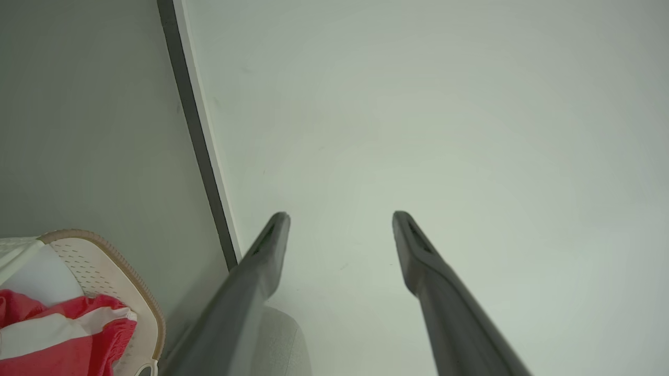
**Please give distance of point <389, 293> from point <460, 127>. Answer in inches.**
24.1 inches

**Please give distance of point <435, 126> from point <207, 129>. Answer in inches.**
24.2 inches

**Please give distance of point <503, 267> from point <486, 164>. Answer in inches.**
14.7 inches

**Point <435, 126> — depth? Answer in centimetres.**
65.2 centimetres

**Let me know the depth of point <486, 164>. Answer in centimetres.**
68.1 centimetres

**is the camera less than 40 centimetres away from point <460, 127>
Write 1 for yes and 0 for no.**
0

